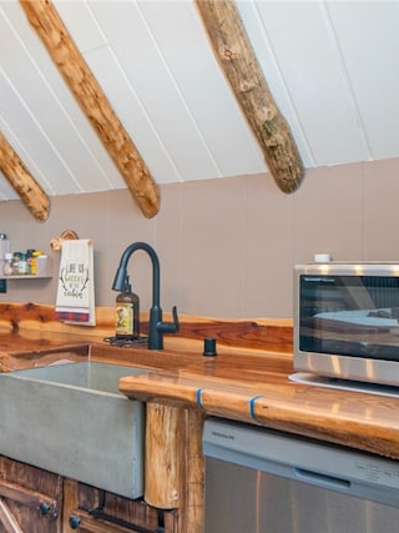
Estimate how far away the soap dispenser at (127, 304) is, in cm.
244.9
